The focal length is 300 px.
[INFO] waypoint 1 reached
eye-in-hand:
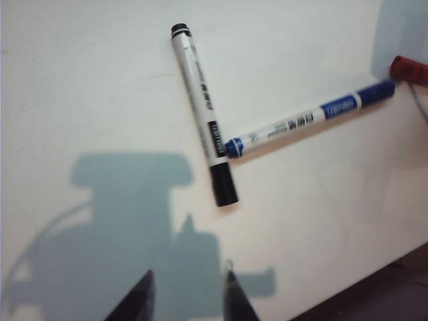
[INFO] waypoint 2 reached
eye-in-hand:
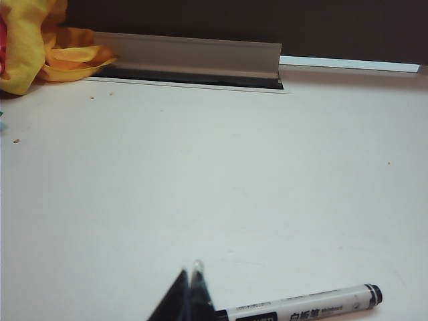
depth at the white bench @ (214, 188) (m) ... 0.321
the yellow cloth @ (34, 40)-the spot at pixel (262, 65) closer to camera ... yellow cloth @ (34, 40)
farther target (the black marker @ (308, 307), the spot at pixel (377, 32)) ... spot at pixel (377, 32)
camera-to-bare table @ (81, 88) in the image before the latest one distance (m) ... 0.236
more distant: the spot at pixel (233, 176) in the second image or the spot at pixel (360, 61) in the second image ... spot at pixel (360, 61) in the second image
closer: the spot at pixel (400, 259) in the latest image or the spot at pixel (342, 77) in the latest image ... spot at pixel (400, 259) in the latest image
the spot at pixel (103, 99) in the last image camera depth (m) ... 0.483
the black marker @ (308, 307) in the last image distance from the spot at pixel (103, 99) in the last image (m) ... 0.418
